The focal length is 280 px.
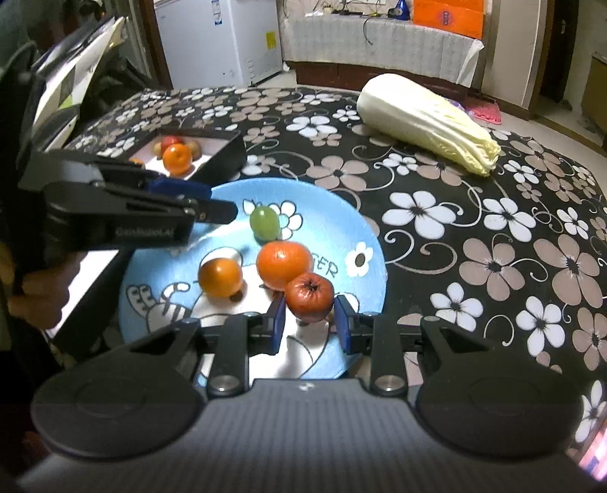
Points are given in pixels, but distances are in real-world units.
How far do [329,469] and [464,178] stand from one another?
13.37 inches

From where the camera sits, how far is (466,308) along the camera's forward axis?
0.631ft

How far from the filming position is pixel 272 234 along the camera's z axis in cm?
23.5

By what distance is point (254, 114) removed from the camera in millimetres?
448

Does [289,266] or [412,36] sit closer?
[289,266]

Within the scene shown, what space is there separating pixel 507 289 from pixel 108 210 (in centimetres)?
28.6

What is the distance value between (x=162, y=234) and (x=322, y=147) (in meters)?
0.268

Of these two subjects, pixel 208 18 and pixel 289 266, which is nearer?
pixel 289 266

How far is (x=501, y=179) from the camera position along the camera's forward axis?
296 mm

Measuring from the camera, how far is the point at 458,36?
1063 mm

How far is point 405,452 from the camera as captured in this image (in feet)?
0.119

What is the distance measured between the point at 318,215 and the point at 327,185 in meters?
0.070

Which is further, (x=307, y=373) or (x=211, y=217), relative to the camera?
(x=211, y=217)

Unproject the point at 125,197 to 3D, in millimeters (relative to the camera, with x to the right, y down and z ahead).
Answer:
(-102, -20, 133)

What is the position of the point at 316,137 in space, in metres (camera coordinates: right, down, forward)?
(0.011, -0.134, 0.376)

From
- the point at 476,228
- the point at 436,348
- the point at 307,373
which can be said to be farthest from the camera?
the point at 476,228

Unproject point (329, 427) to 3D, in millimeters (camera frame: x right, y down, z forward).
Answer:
(4, 37, 44)

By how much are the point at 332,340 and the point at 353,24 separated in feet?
5.664

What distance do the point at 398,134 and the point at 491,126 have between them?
4.770 ft

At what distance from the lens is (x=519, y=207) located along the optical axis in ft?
0.859

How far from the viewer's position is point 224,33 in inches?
57.30

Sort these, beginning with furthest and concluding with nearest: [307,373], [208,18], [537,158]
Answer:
[208,18] → [537,158] → [307,373]

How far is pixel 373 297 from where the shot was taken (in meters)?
0.174
